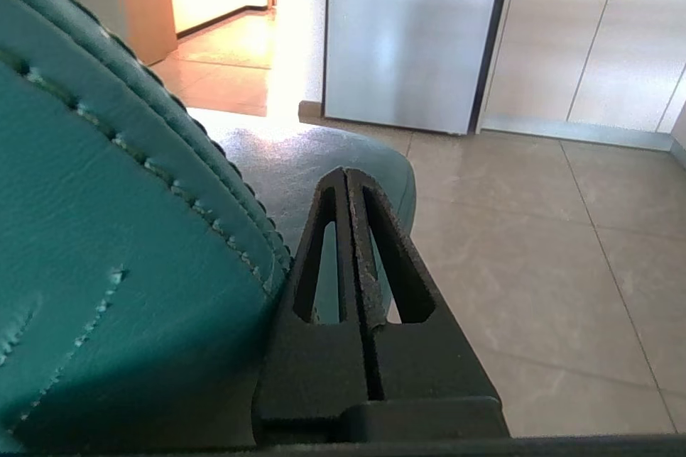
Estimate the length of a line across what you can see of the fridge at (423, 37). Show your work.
Real size ≈ 65.2 cm
Edges: (326, 34), (494, 40)
Size in pixels = √((494 - 326)² + (40 - 34)²) = 168 px
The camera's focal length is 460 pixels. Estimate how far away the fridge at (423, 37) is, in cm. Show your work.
Distance from the camera = focal length × real size / size in pixels = 460 × 65.2 / 168 = 178.5 cm
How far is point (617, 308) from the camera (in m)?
1.116
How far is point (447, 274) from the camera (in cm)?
120.4
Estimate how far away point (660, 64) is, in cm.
163.3
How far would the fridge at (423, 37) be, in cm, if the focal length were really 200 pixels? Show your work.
Distance from the camera = focal length × real size / size in pixels = 200 × 65.2 / 168 = 77.6 cm
